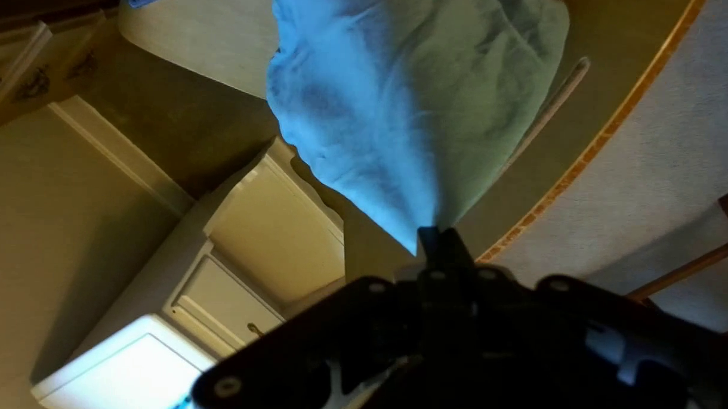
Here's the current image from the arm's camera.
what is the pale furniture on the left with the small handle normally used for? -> storing things
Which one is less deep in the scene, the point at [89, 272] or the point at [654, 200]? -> The point at [89, 272] is in front.
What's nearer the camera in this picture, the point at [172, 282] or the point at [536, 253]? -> Going with the point at [172, 282].
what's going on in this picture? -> a black gripper is over a table with a crumpled blue and greyish-green cloth and a thin stick on it, and there's pale furniture with a drawer off to the side.
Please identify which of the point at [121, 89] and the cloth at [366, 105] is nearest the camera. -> The cloth at [366, 105] is in front.
